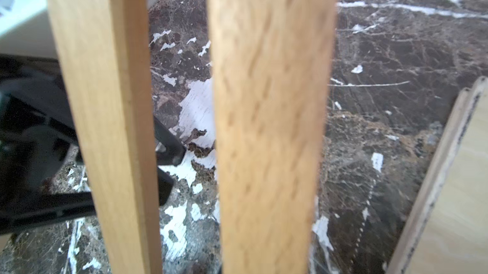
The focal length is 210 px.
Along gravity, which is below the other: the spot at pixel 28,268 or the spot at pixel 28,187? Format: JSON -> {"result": "spot at pixel 28,268"}
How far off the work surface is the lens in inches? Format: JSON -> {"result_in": 6.4}
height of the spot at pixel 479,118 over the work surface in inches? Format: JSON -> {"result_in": 0.6}
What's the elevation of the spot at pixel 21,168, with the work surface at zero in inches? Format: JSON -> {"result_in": 4.2}
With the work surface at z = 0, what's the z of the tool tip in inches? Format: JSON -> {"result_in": 2.4}
